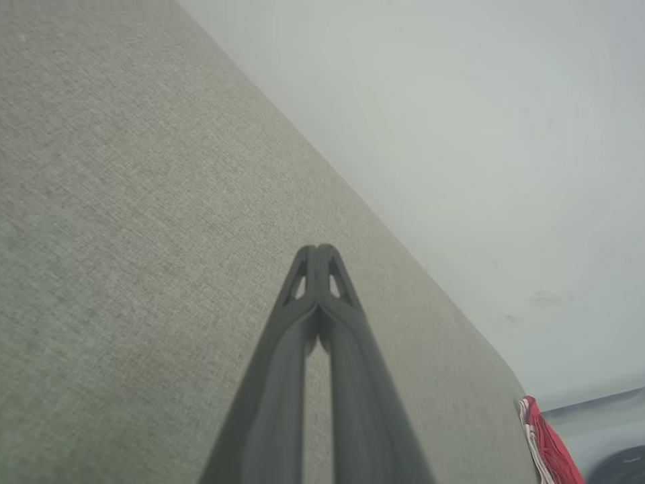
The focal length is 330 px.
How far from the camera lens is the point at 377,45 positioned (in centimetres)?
53.1

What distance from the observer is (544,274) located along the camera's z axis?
75.9 centimetres

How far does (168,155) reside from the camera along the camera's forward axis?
0.223m

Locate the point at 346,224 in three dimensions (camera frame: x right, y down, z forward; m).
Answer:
(0.026, -0.020, 0.363)

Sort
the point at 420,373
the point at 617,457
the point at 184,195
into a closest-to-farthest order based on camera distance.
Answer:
the point at 184,195
the point at 420,373
the point at 617,457

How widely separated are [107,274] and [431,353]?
1.035ft

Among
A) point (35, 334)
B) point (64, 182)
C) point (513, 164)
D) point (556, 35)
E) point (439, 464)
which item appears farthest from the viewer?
point (513, 164)

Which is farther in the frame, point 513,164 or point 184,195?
point 513,164

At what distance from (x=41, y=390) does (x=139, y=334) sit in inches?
1.65

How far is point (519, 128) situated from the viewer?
0.575 meters

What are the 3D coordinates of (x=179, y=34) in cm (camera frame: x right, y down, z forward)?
(-14.1, -20.4, 31.4)

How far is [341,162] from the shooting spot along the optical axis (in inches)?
26.22

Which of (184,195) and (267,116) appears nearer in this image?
(184,195)

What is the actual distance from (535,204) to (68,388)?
0.765 m

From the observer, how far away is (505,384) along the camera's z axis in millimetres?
491

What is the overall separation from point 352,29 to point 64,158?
50.1 centimetres

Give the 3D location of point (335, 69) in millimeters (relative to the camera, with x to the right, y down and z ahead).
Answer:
(23, -303, 564)

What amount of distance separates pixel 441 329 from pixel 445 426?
0.408 ft

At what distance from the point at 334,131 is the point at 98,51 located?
0.453 m

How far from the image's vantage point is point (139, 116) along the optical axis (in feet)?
0.724

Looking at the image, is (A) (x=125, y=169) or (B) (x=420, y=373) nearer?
(A) (x=125, y=169)

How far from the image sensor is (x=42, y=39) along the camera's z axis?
0.194 m

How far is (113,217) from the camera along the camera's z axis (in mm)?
177
